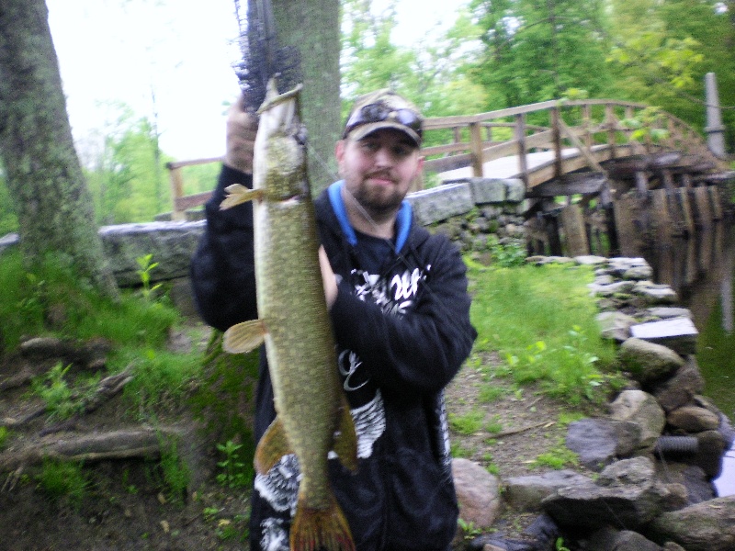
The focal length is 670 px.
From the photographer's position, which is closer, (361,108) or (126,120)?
(361,108)

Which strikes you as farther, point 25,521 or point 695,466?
point 695,466

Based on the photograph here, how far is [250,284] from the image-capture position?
1.88 metres

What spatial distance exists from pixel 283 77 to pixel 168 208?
52.5 feet

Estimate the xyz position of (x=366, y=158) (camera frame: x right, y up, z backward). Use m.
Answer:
(0.00, 0.37, -2.12)

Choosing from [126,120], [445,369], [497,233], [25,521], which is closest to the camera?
[445,369]

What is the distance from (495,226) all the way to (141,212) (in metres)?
7.48

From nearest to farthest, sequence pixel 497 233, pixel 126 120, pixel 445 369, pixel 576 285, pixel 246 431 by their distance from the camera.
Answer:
pixel 445 369 < pixel 246 431 < pixel 576 285 < pixel 497 233 < pixel 126 120

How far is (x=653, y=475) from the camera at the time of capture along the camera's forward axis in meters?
4.11

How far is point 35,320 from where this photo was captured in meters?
4.19

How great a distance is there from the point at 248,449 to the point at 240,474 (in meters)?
0.15

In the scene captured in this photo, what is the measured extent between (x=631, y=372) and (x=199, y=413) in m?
4.25

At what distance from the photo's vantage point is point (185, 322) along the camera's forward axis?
212 inches

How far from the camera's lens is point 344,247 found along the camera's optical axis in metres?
2.11

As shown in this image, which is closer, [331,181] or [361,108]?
[361,108]

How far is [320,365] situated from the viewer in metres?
1.74

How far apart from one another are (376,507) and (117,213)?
35.5 feet

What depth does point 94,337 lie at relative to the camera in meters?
4.13

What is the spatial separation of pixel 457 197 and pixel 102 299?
6.38m

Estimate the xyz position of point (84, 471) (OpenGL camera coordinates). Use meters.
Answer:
(-1.45, -1.01, -3.45)

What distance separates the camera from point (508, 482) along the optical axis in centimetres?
419

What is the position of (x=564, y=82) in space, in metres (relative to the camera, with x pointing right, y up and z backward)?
(6.16, 6.04, -21.00)

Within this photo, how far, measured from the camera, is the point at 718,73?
88.3 ft
